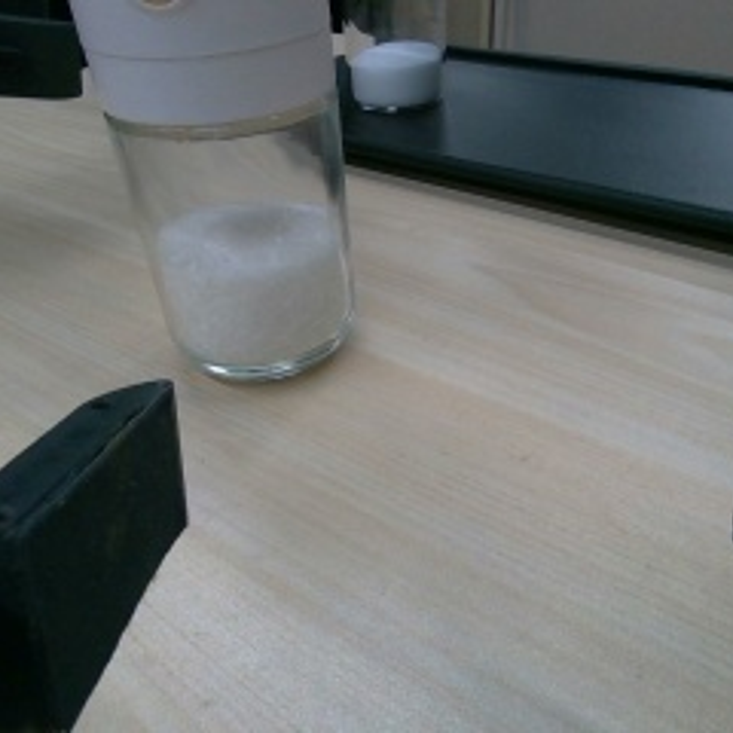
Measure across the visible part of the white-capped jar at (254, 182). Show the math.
Actual size ≈ 5.5 cm
Edge pixels: (132, 194), (345, 174)
Size in the image = √((345 - 132)² + (194 - 174)²) = 214 px
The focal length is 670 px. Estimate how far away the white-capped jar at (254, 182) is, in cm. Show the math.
Depth = focal length × actual size / size in the image = 670 × 5.5 / 214 = 17.2 cm
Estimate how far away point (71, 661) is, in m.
0.07
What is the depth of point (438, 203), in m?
0.31
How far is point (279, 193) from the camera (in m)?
0.17
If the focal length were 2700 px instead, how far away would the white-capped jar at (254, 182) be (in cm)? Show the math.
Depth = focal length × actual size / size in the image = 2700 × 5.5 / 214 = 69.4 cm
